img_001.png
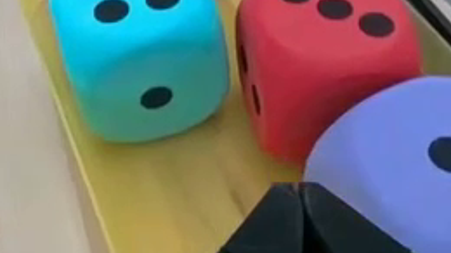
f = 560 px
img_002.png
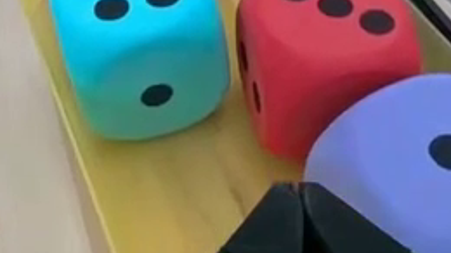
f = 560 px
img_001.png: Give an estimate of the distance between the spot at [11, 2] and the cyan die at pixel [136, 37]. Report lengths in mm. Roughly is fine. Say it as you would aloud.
One hundred seventy-nine millimetres.
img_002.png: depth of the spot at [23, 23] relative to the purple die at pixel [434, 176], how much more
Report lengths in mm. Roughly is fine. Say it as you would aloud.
One hundred sixty-nine millimetres.
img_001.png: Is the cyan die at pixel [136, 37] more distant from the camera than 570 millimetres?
No.
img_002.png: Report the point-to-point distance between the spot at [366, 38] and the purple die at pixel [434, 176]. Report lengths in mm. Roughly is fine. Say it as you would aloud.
Seventy-four millimetres.
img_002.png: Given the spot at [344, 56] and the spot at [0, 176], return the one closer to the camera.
The spot at [344, 56].
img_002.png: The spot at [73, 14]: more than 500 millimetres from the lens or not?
No.
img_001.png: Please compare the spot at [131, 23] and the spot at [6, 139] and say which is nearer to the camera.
The spot at [131, 23].
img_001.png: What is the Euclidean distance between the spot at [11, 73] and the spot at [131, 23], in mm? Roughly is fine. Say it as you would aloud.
One hundred thirty millimetres.
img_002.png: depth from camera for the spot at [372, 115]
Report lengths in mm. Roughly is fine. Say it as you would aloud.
Two hundred thirty-one millimetres.
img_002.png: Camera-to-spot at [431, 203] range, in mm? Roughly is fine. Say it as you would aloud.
Two hundred eight millimetres.
